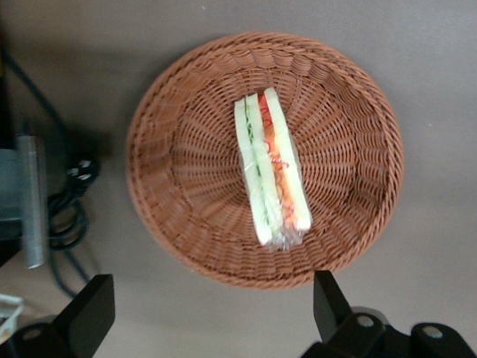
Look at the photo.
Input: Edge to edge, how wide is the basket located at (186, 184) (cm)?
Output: 29.1 centimetres
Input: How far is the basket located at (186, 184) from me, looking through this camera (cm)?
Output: 41.2 centimetres
